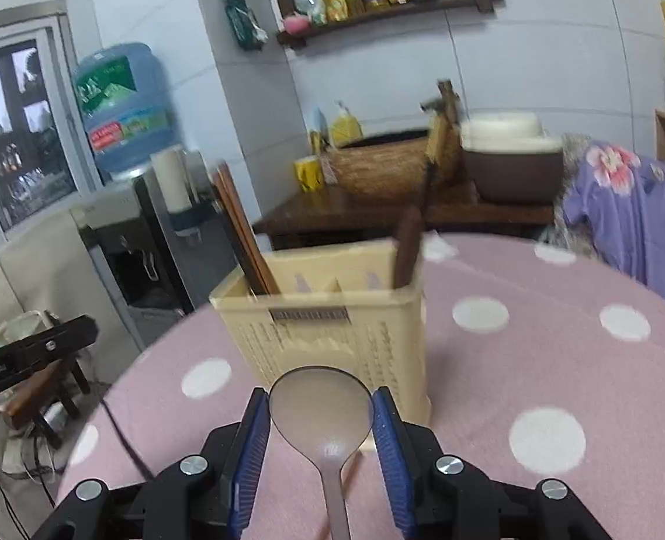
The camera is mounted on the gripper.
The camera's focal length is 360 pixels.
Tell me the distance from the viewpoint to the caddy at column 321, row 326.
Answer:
0.223 m
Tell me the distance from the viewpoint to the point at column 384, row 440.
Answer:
0.094 m
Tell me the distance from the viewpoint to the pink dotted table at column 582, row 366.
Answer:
0.287 m
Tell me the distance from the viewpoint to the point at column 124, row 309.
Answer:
1.103 m
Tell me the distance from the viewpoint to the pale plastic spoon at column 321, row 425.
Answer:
0.119 m
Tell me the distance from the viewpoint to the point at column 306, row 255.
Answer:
0.285 m
